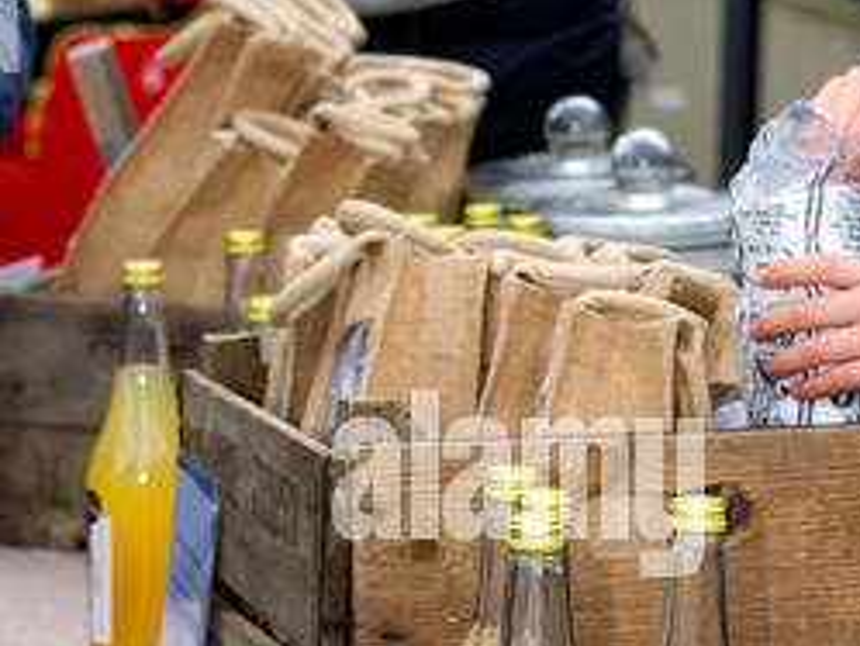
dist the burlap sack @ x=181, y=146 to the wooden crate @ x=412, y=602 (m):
1.02
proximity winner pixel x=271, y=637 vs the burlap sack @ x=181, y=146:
pixel x=271, y=637
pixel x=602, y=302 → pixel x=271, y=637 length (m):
0.33
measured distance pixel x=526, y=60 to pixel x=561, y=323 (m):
1.82
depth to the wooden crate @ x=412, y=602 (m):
2.67
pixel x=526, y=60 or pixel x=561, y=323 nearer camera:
pixel x=561, y=323
